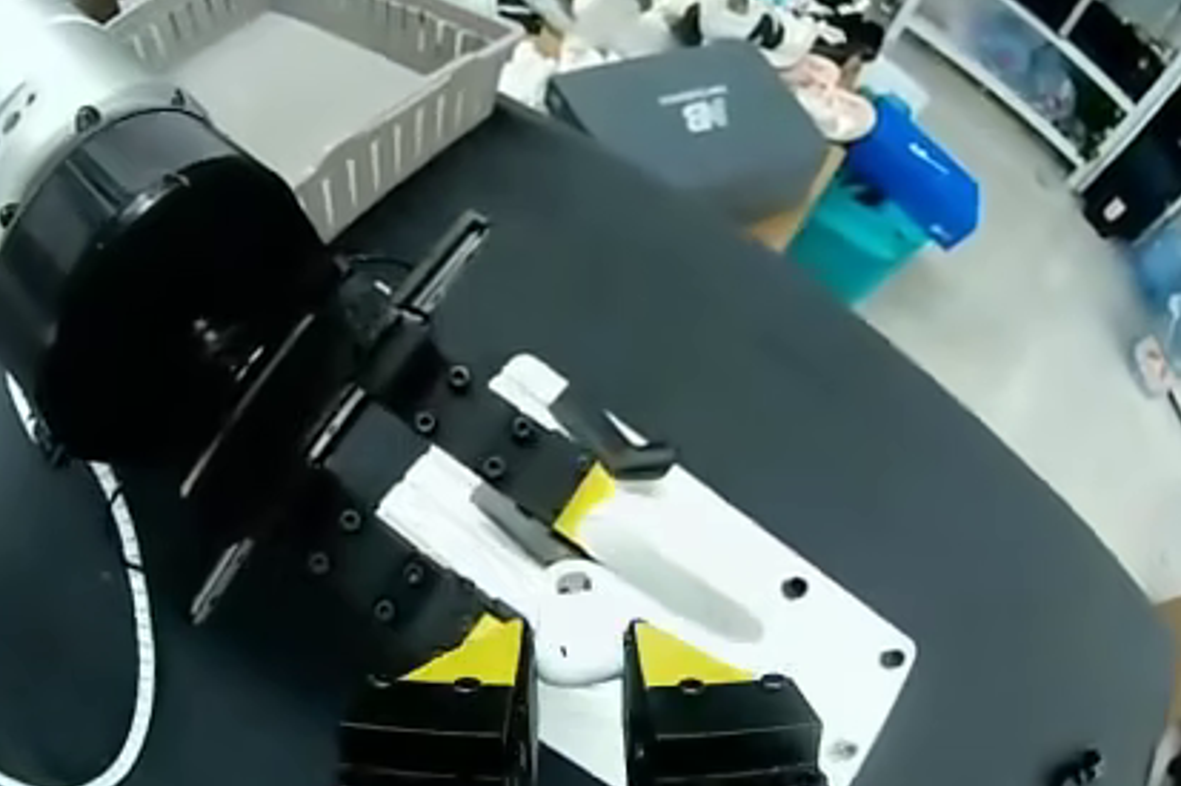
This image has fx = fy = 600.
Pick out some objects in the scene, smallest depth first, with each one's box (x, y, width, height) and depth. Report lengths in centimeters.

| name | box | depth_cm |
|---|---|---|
| dark gray shoebox | [546, 40, 278, 183] | 65.4 |
| blue plastic bin | [846, 94, 135, 155] | 106.9 |
| blue plastic bin | [786, 180, 143, 123] | 110.3 |

